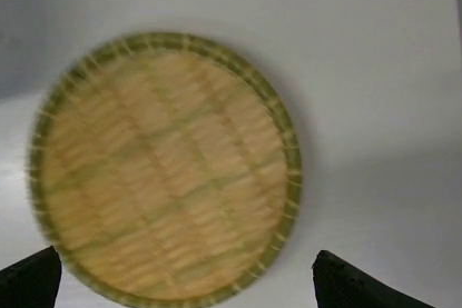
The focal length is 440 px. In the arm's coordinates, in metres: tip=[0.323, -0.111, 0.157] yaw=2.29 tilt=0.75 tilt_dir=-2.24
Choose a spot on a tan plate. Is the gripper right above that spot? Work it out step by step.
Tan plate: at (166, 161)
Spot straight below the gripper: (228, 204)
Error right in the picture ≈ -0.041 m
Error up in the picture ≈ 0.026 m
Picture right, in the arm's axes = (cos(yaw), sin(yaw)) = (cos(2.29), sin(2.29)) = (-0.659, 0.752)
Picture up, in the arm's axes = (-sin(yaw), cos(yaw)) = (-0.752, -0.659)
Move = error right * picture right + error up * picture up = -0.041 * (-0.659, 0.752) + 0.026 * (-0.752, -0.659) = (0.007, -0.048) m
Goal = tip + move = (0.323, -0.111) + (0.007, -0.048) = (0.330, -0.159) m
Distance to move = sqrt(0.007^2 + (-0.048)^2) = 0.049 m
Lined up (within 0.02 m)? 0.049 >= 0.02, so no
